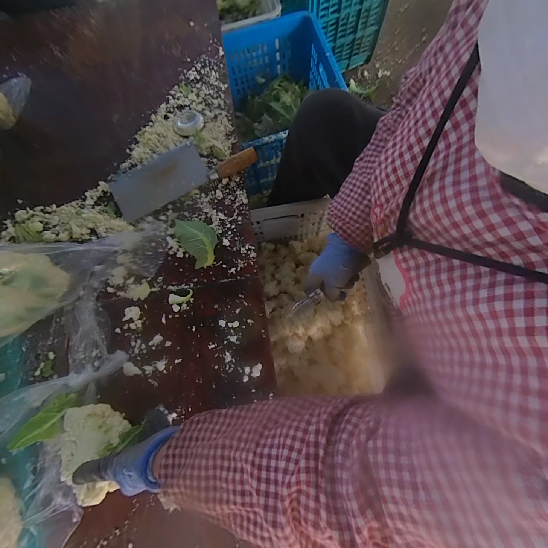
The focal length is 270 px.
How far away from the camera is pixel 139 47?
59.7cm

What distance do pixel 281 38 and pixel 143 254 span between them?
69.5cm

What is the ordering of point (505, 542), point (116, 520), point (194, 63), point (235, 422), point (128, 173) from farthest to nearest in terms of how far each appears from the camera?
1. point (194, 63)
2. point (128, 173)
3. point (116, 520)
4. point (235, 422)
5. point (505, 542)

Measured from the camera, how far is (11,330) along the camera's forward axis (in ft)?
1.309

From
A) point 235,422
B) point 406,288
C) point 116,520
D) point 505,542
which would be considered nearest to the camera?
point 505,542

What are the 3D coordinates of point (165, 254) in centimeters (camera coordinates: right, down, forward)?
(-19.9, -3.6, 48.8)

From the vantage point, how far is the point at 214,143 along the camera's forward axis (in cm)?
53.3

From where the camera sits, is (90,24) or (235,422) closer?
(235,422)

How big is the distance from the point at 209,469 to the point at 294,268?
0.525 meters

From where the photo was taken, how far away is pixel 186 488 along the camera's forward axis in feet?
0.864

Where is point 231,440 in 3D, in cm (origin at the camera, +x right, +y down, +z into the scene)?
(-4.3, 16.9, 26.8)

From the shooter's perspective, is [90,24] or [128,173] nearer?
[128,173]

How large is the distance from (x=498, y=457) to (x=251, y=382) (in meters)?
0.339

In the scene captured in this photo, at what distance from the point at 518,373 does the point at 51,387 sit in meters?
0.553

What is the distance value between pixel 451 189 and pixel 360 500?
8.50 inches

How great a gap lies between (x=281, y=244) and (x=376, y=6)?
73.0 centimetres

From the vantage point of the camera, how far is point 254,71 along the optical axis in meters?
0.803

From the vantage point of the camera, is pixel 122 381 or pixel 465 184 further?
pixel 122 381

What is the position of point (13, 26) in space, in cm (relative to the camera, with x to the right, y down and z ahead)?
(-57.3, -54.5, 58.5)

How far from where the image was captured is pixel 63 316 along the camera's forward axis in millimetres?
458

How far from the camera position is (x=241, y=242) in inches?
19.19

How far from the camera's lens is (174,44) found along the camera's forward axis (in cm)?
58.2

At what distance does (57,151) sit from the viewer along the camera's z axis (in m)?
0.550
